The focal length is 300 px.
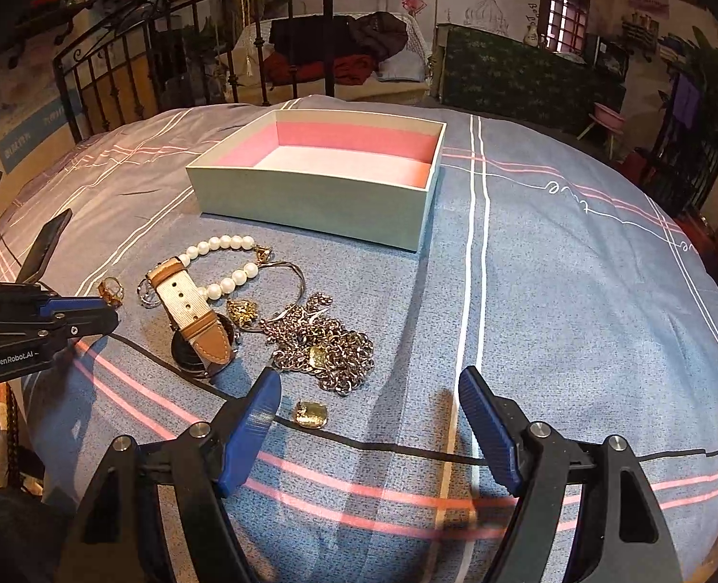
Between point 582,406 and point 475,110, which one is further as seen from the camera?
point 475,110

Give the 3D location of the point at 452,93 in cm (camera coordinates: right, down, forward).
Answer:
(74.2, -160.3, 191.7)

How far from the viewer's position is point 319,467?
107mm

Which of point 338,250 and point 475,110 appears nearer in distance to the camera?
point 338,250

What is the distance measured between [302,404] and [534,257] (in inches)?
7.56

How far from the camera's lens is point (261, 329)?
15.7 centimetres

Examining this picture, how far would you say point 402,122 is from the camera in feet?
0.871

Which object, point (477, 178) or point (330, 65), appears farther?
point (330, 65)

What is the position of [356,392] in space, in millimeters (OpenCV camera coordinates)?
(-2, 48, 136)

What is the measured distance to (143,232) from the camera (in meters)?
0.236

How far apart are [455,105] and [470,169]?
2.302 m

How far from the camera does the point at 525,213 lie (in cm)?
23.2

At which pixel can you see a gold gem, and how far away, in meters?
[311, 414], 0.125 meters

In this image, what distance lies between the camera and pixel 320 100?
0.448 m

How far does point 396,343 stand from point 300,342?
0.050 m

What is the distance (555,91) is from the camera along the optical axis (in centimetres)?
169.5

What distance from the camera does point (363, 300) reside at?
17.4 cm

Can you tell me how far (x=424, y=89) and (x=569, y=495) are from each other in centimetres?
161.2
